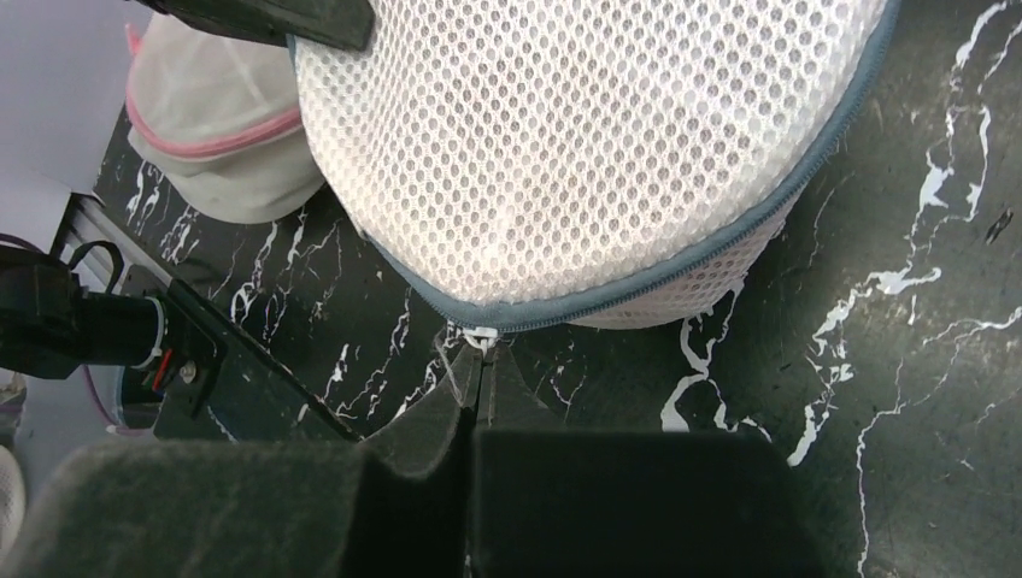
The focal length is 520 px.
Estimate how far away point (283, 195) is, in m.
0.365
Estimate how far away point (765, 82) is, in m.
0.112
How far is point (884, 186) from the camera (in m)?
0.206
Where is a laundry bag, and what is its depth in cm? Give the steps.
Location: (573, 147)
Endpoints: (321, 166), (818, 166)
Span in pixels = 818 - 321 = 497 px
Actual span ≈ 13.0 cm
Distance = focal length * actual span / span in pixels = 520 * 13.0 / 497 = 13.6 cm
